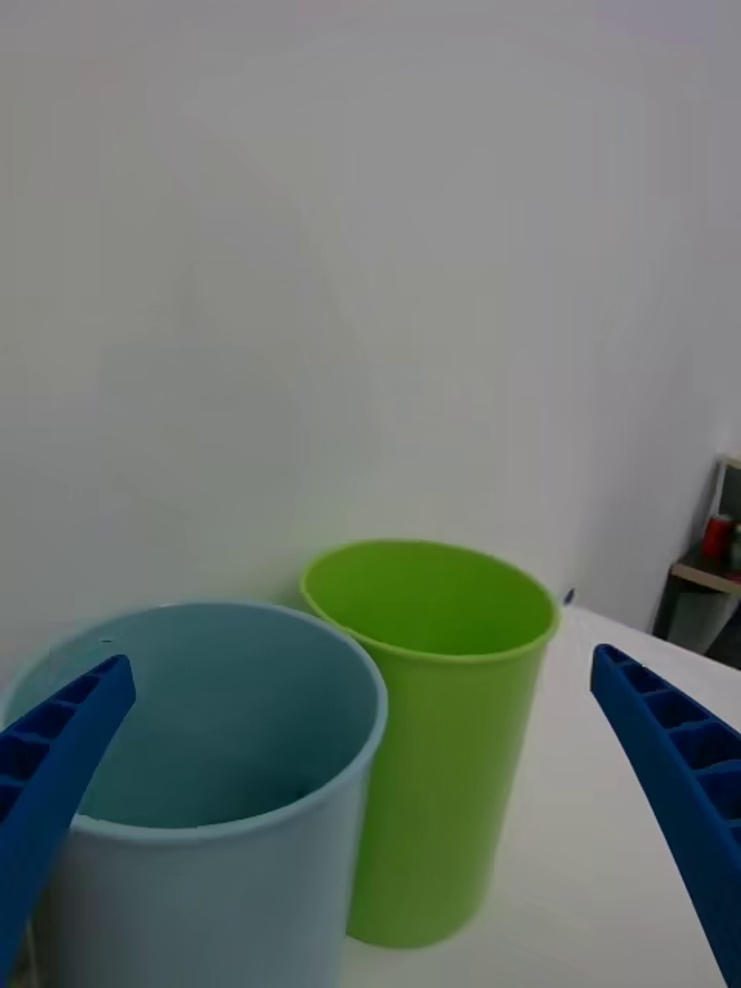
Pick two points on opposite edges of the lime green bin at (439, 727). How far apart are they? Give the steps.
True size ≈ 26.0 cm
Edge pixels: (421, 542), (473, 915)
Size in the image = sqrt((473 - 421)^2 + (915 - 542)^2) = 377 px
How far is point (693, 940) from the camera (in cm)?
41.5
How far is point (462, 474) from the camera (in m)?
0.578
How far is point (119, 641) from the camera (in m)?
0.317
